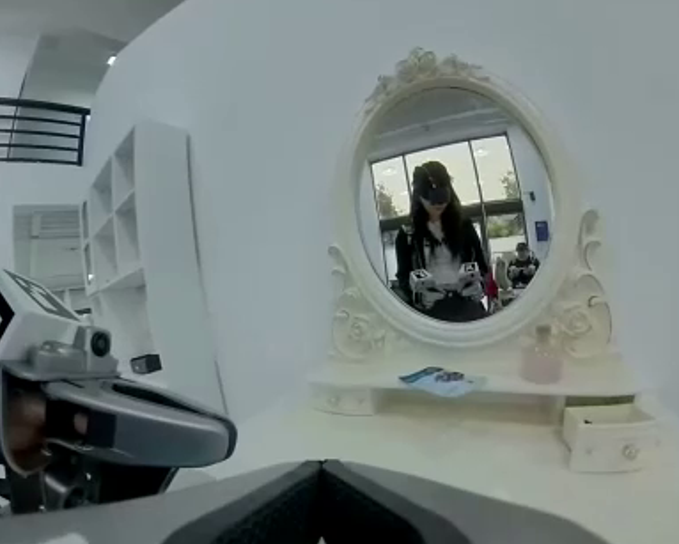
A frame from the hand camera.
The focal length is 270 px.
**Has the pink bottle seen at 541,355 got more than 20 centimetres of space between it and the camera? Reply YES or NO.**
YES.

**Please tell me the depth of the blue packet seen at 438,380 as seen from the camera. Measure in centimetres. Digits only.**
48.9

**In terms of depth, which comes first from the camera: the spot at pixel 167,263 or the spot at pixel 433,420?**
spot at pixel 433,420

